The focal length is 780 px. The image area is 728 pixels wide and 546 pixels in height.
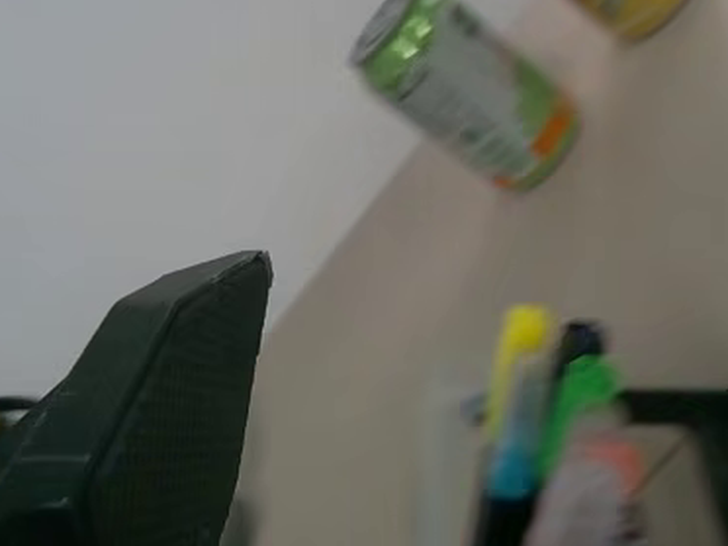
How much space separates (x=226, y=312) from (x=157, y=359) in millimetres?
17

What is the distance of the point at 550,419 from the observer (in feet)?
0.504

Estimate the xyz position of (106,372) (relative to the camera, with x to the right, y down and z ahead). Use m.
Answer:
(-0.022, 0.009, 0.071)

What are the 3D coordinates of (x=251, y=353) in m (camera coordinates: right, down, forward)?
(-0.013, 0.010, 0.097)

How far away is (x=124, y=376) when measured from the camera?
0.229ft

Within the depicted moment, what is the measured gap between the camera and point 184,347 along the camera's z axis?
0.077 metres

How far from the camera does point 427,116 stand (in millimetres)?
375

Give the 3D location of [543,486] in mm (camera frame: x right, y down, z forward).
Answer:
(34, 40, 147)

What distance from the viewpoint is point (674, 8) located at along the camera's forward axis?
340 mm

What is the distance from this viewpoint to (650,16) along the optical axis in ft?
1.133

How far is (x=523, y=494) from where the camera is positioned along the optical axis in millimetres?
148

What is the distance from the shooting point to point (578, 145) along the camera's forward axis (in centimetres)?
35.7

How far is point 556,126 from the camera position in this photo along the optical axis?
36.3 cm
